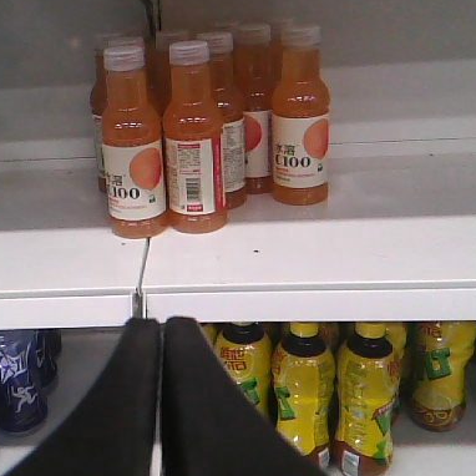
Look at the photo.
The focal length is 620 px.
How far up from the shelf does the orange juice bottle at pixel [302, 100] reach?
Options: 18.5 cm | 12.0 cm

18.5 cm

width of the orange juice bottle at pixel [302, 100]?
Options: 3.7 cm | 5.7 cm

5.7 cm

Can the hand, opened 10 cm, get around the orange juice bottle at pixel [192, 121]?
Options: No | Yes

Yes

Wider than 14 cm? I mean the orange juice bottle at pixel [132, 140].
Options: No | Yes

No

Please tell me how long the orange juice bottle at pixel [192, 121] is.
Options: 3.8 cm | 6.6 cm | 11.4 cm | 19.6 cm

19.6 cm

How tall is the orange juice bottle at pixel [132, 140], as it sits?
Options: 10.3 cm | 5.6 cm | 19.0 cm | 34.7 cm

19.0 cm

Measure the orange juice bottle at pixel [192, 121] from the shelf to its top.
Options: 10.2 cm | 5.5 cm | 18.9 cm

18.9 cm

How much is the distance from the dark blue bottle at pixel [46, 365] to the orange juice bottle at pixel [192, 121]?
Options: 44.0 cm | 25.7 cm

44.0 cm

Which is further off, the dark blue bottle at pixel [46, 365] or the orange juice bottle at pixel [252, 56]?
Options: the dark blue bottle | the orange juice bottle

the dark blue bottle

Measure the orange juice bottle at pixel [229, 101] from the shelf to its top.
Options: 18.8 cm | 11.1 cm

18.8 cm

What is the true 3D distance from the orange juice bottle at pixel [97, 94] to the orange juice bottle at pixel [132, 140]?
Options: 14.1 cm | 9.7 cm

14.1 cm

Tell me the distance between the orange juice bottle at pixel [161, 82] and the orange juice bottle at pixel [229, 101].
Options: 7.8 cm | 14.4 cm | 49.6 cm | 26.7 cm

7.8 cm

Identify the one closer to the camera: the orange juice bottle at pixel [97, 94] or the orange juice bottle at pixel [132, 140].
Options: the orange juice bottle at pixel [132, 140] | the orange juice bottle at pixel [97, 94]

the orange juice bottle at pixel [132, 140]

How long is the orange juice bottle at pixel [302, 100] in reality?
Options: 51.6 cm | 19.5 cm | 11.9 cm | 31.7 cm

19.5 cm

